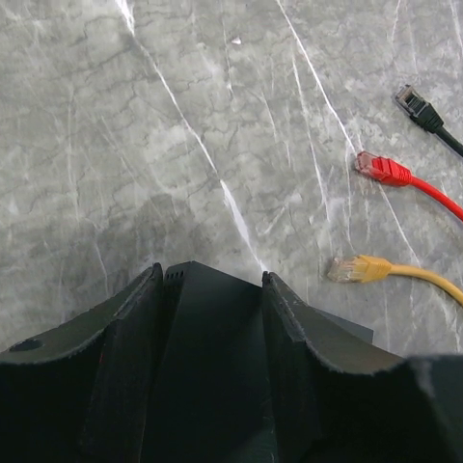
Query: Hey, in this wrist-cam shot, is the yellow plug located at <362, 269> down or up from the red plug located at <383, 169>?
1) down
2) up
Result: 1)
Query: I'm curious, is the red plug located at <383, 169> narrower than 3.8 centimetres?
1) Yes
2) No
Result: 1)
Query: With fingers that open to 3 centimetres, is the yellow plug located at <362, 269> narrow enough for the gripper to close around it?
1) Yes
2) No
Result: 1)
